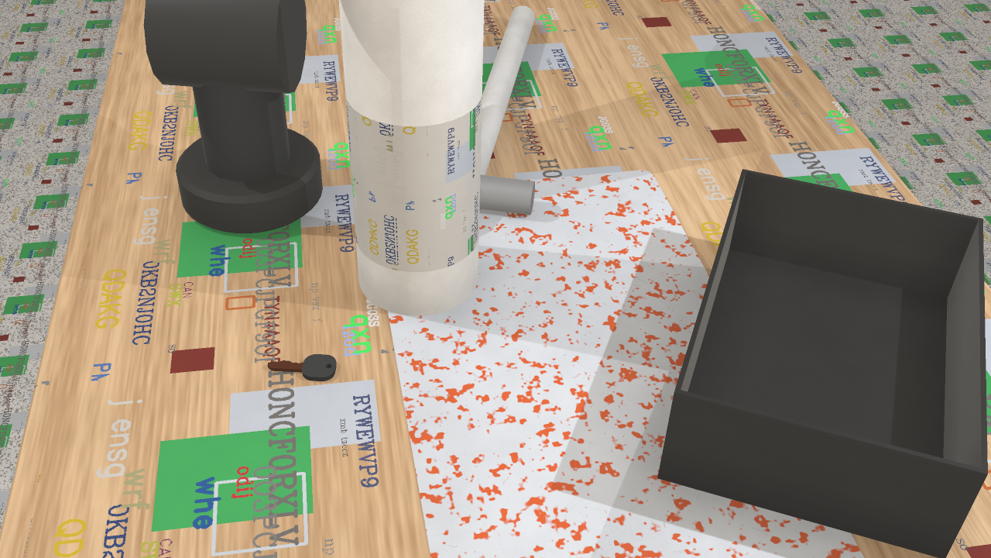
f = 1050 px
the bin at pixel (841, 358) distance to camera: 71.5 centimeters
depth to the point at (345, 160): 89.3 centimeters
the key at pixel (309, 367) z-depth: 69.4 centimeters
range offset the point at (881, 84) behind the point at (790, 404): 215.2 centimeters
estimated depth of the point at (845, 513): 59.8 centimeters
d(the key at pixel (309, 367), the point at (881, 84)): 250.4 centimeters
